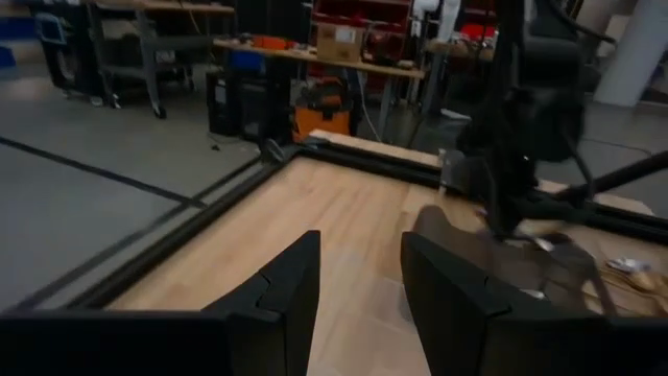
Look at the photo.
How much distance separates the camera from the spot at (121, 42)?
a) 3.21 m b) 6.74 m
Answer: a
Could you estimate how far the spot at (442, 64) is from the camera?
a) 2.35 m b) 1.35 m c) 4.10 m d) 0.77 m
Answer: a
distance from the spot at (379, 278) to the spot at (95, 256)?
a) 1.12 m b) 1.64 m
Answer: b
